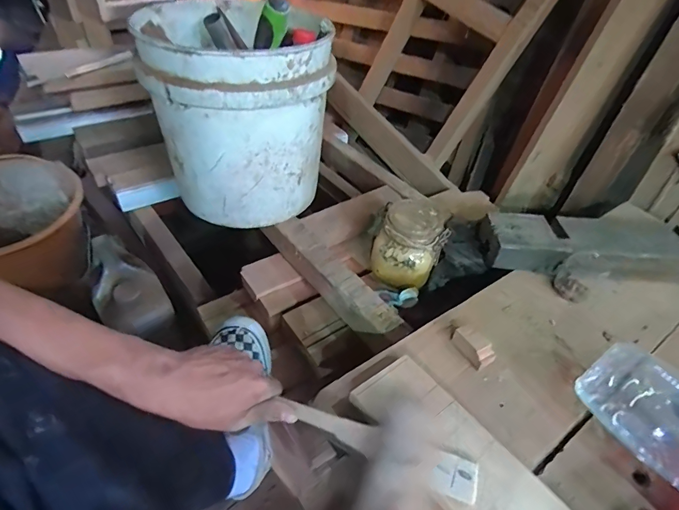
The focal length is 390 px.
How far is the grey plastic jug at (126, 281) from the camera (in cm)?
72.3
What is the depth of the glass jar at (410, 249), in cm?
67.2
